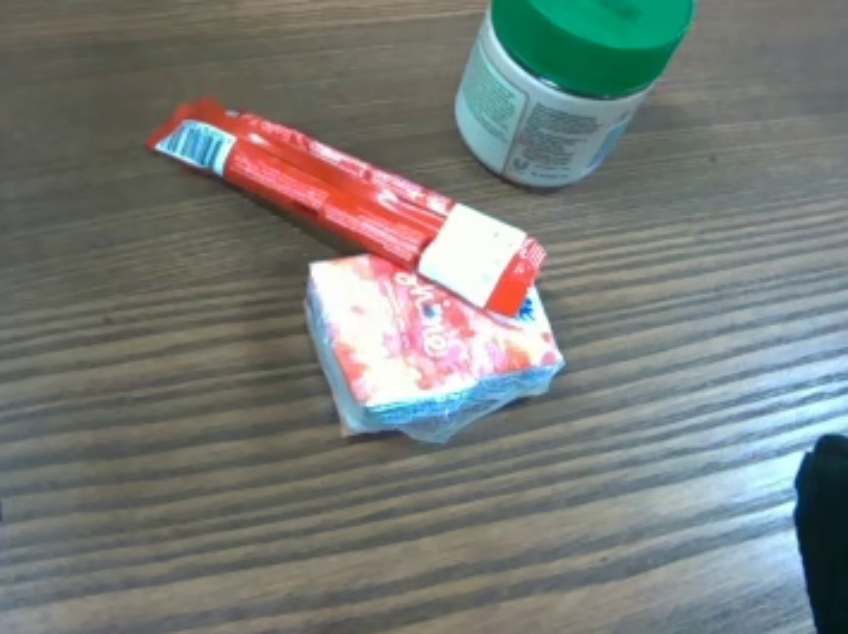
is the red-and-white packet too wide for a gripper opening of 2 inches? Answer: nope
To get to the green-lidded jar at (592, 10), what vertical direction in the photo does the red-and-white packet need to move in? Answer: up
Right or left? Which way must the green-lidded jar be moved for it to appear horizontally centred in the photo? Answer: left
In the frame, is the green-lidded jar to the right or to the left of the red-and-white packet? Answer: right
